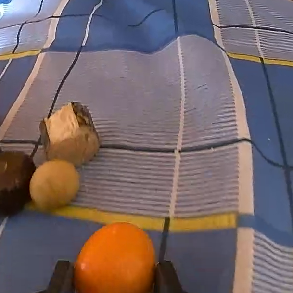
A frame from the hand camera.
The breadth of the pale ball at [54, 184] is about 3 centimeters.
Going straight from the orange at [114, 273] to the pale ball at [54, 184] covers 7 centimeters.
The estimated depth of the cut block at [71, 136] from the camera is 16 centimeters.
